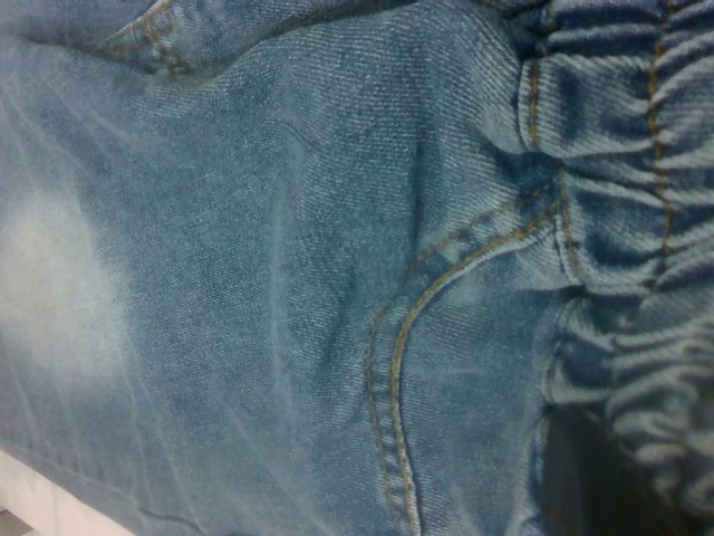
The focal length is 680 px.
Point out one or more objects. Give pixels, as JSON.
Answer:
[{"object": "waistband", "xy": [625, 168]}]

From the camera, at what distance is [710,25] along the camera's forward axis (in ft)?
0.346
